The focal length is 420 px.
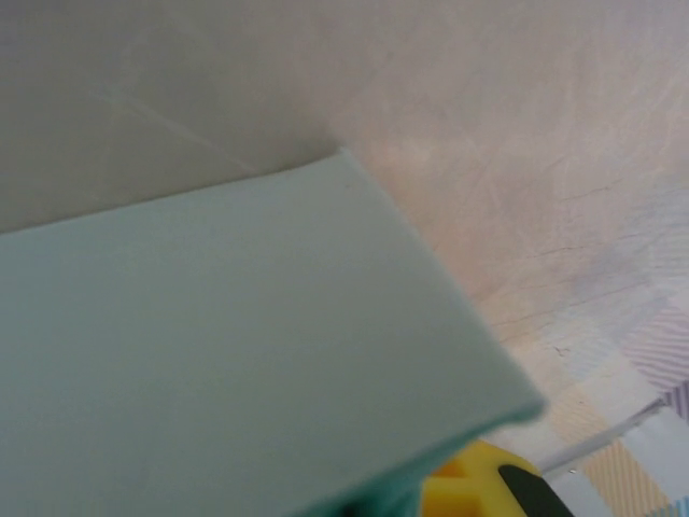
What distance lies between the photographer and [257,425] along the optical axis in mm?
58

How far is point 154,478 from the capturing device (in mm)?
54

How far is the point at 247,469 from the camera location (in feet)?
0.18

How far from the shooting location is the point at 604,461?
1.603ft

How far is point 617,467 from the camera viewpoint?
48.3 cm

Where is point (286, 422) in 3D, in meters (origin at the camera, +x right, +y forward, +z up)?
(-0.007, 0.059, -0.023)

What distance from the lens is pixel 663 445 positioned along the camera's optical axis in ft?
1.49

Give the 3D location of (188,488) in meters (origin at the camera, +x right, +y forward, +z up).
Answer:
(-0.020, 0.055, -0.030)

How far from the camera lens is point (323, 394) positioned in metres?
0.06

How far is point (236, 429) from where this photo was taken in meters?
0.06

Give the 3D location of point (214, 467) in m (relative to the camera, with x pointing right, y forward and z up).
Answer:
(-0.017, 0.056, -0.028)

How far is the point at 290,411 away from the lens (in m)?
0.06
